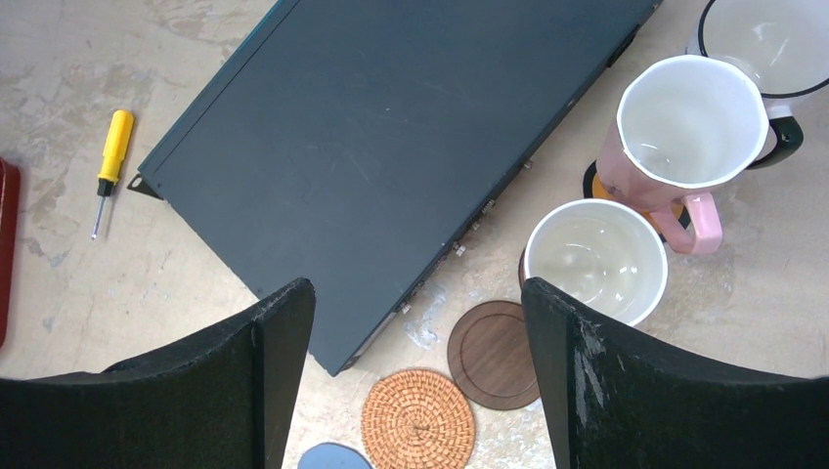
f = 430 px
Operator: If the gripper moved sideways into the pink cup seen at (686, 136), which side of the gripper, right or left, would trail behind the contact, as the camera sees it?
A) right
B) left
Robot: B
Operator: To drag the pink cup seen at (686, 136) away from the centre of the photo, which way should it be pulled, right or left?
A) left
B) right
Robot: B
